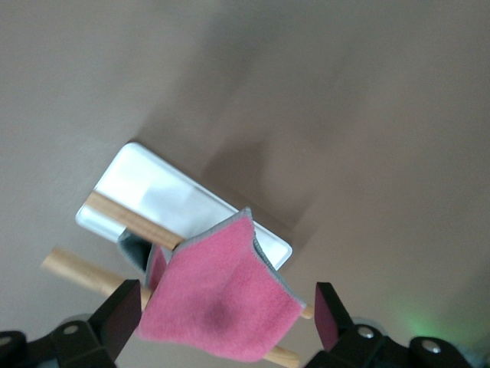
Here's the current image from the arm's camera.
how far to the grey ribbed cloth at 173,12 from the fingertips no grey ribbed cloth in view
Lateral offset, tool tip to the white tray at 164,192? 80 millimetres left
what correction lines the end effector up with the magenta cloth at 222,303? horizontal and vertical 11 millimetres left / 41 millimetres down
